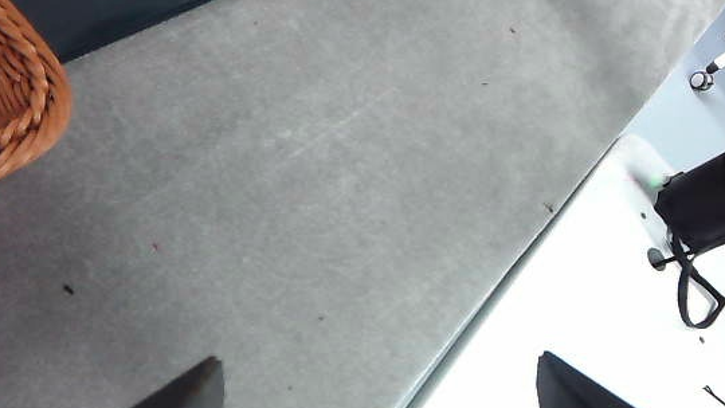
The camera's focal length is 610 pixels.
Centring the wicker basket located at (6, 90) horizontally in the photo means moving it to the right.
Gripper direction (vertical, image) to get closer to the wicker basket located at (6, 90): up.
